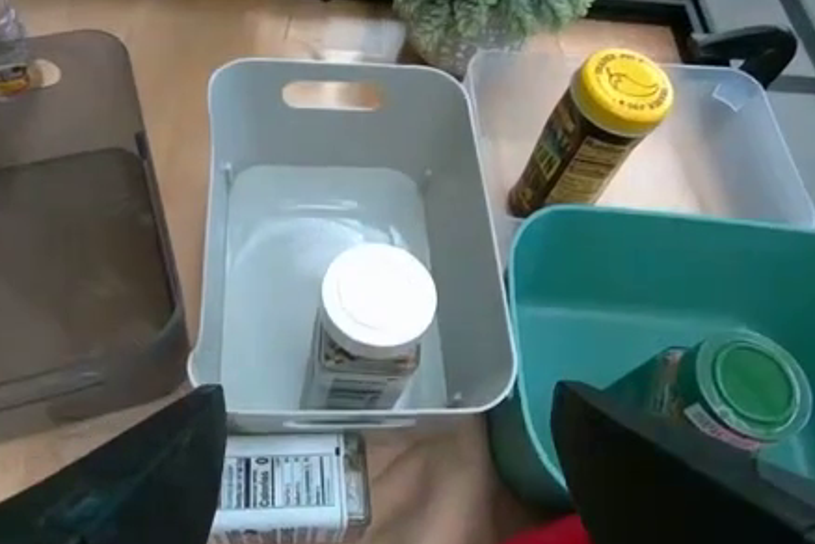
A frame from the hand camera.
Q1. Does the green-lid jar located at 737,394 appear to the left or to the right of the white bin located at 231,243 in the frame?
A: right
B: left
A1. A: right

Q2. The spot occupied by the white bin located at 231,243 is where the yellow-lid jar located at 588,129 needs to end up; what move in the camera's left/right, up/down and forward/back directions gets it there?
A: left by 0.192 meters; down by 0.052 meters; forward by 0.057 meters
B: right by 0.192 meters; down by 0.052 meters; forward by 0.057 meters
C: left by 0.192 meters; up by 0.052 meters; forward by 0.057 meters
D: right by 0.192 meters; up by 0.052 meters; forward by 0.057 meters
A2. A: left by 0.192 meters; down by 0.052 meters; forward by 0.057 meters

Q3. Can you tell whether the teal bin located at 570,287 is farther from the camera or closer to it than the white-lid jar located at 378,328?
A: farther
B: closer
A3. A: farther

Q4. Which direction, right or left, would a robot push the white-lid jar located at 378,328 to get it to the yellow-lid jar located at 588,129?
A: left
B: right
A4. B: right

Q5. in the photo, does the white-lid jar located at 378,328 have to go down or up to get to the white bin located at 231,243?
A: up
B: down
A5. A: up

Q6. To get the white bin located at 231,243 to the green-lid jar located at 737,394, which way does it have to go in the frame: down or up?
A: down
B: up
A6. A: down

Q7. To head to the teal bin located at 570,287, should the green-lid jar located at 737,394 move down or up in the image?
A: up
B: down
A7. A: up

